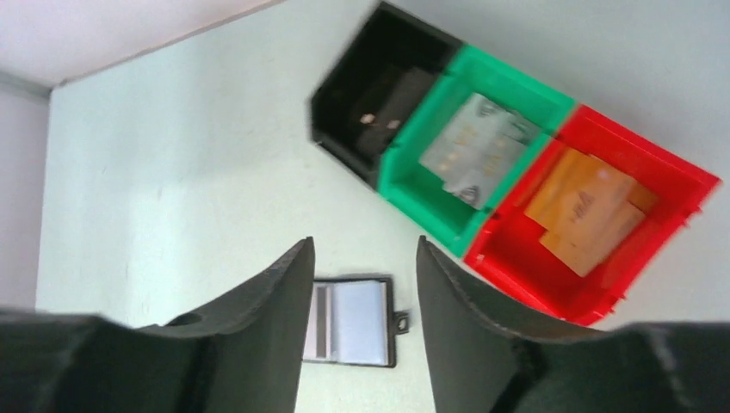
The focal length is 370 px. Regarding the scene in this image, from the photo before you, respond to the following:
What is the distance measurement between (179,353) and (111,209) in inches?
29.36

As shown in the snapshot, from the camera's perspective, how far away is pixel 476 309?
8.1 cm

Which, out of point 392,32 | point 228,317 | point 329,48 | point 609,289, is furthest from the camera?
point 329,48

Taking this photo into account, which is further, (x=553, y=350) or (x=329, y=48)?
(x=329, y=48)

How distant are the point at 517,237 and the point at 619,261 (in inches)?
3.83

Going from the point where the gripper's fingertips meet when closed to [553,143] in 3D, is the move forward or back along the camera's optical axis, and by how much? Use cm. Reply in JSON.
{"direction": "forward", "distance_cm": 18.0}

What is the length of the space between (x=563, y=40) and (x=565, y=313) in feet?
0.979

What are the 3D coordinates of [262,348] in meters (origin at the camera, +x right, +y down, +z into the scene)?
(-0.022, 0.029, 0.075)

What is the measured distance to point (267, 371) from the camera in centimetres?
8.0

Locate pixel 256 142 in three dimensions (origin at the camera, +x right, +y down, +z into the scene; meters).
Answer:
(-0.167, -0.095, 0.550)

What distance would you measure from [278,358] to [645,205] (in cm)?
39.8

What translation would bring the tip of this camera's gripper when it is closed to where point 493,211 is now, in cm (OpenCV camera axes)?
(11.6, -1.3, 18.8)

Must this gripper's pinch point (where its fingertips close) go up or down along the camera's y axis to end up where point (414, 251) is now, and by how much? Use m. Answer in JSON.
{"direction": "down", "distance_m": 0.037}

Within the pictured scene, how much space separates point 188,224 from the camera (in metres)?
0.578

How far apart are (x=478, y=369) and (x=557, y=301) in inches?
12.93

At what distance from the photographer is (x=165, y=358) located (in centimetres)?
4.4

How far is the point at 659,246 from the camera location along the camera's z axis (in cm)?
29.4

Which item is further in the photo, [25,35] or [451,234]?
[25,35]

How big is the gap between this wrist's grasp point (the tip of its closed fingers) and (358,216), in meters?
0.325

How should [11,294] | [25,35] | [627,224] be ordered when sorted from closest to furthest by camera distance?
[627,224] < [25,35] < [11,294]

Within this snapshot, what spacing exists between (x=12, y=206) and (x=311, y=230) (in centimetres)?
66.0

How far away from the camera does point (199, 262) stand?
56.1 cm

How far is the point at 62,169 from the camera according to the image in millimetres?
720

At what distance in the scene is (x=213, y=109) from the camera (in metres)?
0.592

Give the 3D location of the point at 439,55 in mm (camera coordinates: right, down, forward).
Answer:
(80, -170, 416)

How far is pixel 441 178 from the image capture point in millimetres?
431

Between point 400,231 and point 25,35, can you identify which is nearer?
point 400,231
